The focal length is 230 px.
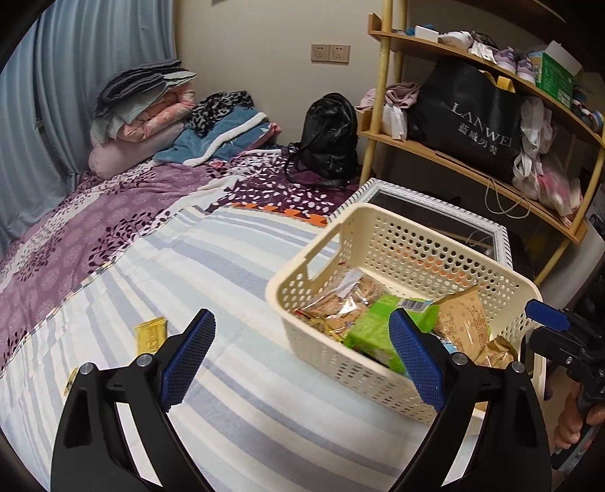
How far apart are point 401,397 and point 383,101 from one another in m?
0.646

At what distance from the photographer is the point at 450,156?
511mm

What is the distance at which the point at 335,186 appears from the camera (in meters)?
0.724

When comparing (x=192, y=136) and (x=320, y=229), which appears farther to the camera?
(x=192, y=136)

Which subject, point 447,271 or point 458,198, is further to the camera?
point 458,198

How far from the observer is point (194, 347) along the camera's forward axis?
8.3 cm

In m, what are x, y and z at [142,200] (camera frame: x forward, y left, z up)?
(0.689, 0.568, 0.170)

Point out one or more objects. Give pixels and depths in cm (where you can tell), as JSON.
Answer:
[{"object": "black backpack", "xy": [329, 136], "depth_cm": 70.0}, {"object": "white-framed mirror", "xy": [433, 202]}, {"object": "yellow packet", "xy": [151, 333], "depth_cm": 24.5}, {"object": "cream perforated basket", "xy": [382, 211], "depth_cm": 27.9}, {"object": "wooden shelf", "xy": [423, 150], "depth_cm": 52.8}, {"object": "black shopping bag", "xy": [472, 121], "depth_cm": 39.4}]

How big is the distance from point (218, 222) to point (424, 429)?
0.506 meters

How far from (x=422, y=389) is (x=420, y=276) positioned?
0.821ft

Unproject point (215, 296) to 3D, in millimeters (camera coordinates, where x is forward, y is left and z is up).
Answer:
(307, 119, -68)

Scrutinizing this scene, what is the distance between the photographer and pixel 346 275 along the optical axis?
24.6 centimetres

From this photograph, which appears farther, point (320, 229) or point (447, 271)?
point (320, 229)

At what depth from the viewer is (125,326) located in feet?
0.870

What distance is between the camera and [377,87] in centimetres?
48.9

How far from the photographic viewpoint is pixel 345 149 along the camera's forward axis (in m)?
0.727

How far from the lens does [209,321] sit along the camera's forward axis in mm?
101

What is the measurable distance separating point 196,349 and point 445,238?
27.4 cm
